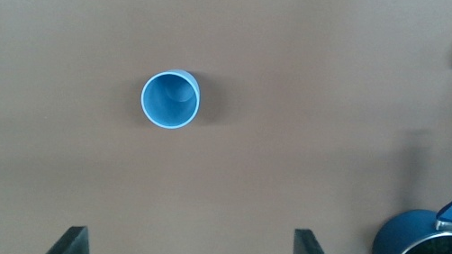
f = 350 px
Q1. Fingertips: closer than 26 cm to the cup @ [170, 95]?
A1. No

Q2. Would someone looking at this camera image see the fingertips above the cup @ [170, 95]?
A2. No

